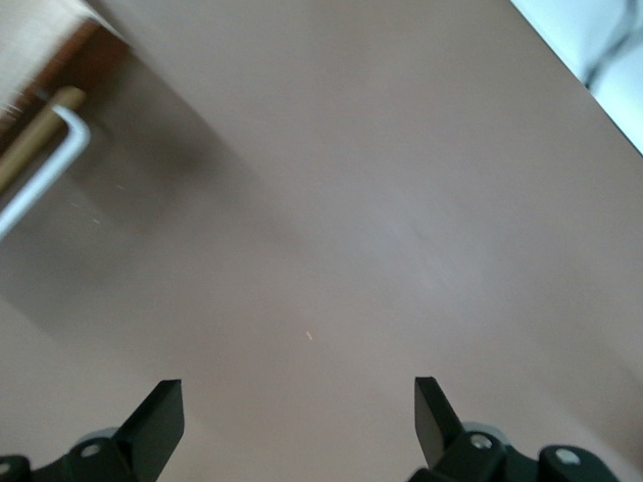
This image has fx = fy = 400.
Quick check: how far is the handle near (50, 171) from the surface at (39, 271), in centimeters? About 21.2 cm.
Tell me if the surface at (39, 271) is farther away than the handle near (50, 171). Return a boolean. True
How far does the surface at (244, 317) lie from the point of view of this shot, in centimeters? Close to 53.3 cm.
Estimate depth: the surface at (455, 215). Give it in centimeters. Roughly 52.4 cm from the viewpoint.
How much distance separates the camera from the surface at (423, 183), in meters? Around 0.516 m.
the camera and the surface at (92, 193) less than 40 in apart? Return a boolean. True
